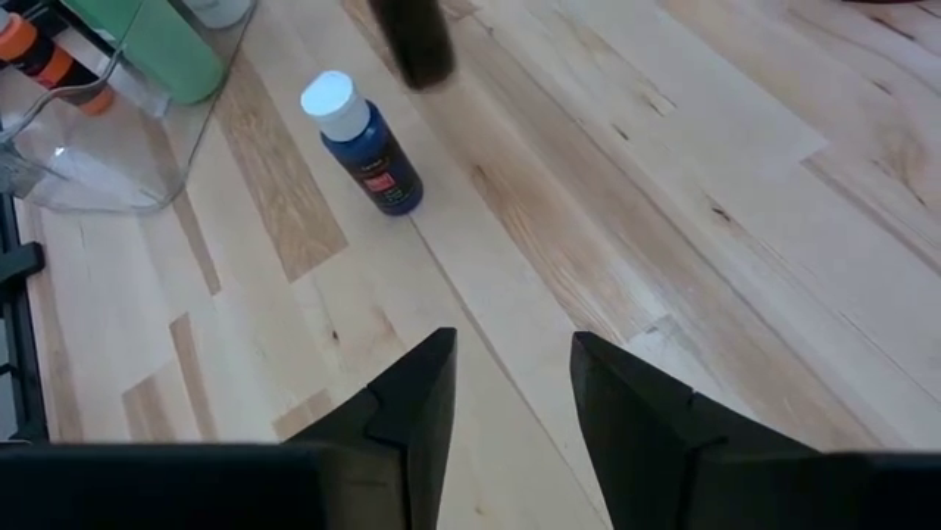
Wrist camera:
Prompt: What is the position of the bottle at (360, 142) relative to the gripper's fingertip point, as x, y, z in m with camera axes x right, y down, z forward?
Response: (-0.067, -0.082, 0.131)

